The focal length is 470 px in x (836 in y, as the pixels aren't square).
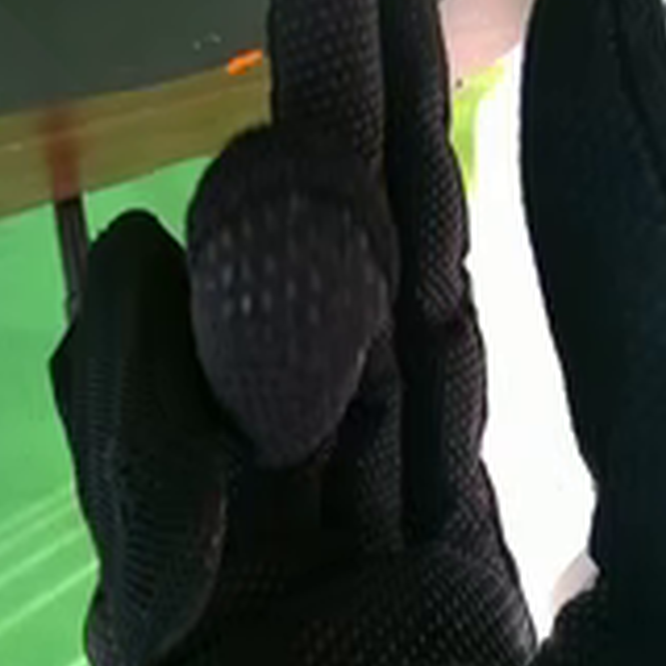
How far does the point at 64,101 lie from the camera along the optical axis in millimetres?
234

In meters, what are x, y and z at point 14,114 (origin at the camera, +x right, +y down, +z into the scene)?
(-0.164, -0.063, 0.224)

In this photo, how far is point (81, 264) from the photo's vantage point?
357 mm

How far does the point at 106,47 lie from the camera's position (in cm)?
21.0

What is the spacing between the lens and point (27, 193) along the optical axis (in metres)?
0.327

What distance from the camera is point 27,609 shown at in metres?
1.029

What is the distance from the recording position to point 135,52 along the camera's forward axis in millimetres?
224

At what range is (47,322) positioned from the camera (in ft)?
3.481

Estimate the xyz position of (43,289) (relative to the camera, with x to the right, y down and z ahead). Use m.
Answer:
(-0.688, -0.057, 1.056)

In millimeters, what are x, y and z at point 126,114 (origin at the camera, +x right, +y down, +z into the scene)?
(-128, -76, 277)

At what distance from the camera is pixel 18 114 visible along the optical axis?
8.87 inches

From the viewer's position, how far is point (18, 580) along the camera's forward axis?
1.020 metres
